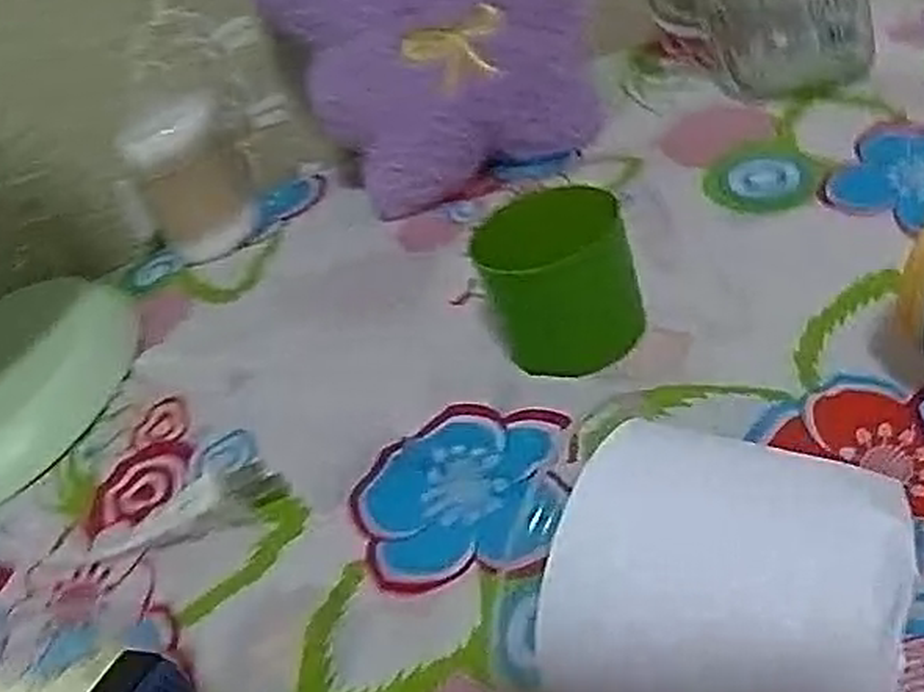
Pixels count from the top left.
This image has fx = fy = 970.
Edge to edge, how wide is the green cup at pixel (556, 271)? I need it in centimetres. 4.9 cm
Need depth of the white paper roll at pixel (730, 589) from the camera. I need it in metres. 0.174 m
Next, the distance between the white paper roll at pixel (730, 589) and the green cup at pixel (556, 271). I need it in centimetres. 14.9 cm
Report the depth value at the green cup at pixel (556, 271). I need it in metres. 0.299 m
